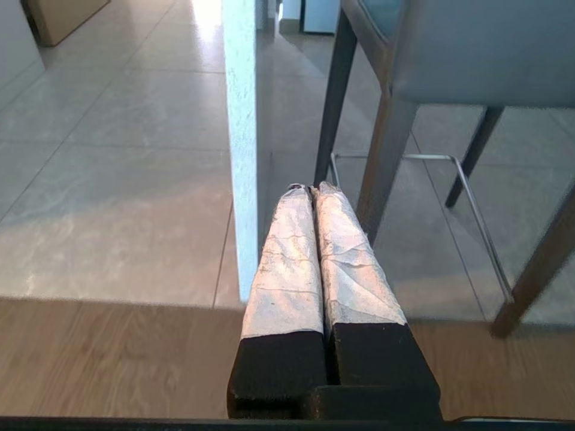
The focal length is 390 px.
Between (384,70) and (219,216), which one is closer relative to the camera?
(384,70)

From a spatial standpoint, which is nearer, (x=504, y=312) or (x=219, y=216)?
(x=504, y=312)

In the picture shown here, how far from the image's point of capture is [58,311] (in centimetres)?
79.4

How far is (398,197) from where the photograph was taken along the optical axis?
1.141m

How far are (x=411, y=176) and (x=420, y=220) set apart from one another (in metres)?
0.190

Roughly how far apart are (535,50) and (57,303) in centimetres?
91.8

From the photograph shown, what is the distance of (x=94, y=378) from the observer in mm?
703

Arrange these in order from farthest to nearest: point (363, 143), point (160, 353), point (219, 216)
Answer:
1. point (363, 143)
2. point (219, 216)
3. point (160, 353)

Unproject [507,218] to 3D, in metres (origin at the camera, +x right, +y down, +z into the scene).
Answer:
(0.607, 0.008, 1.088)

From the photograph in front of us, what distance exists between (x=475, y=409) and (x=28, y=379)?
830mm

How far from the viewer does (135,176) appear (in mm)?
1139

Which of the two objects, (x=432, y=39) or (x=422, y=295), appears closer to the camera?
(x=432, y=39)

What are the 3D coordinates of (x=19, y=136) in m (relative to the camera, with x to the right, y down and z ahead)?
(-0.888, -0.261, 1.257)

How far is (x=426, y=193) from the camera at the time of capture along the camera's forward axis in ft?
3.781

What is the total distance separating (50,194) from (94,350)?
0.530m

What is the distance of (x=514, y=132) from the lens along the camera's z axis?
142.7 cm

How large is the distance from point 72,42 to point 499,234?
6.567ft

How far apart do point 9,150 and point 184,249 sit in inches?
29.17

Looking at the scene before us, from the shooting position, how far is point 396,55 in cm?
42.5

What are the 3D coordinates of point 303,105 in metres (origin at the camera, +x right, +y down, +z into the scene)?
(0.062, -0.423, 1.503)

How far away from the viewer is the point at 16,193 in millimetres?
1055

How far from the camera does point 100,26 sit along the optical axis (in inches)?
79.65

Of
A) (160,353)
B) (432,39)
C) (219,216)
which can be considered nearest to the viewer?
(432,39)
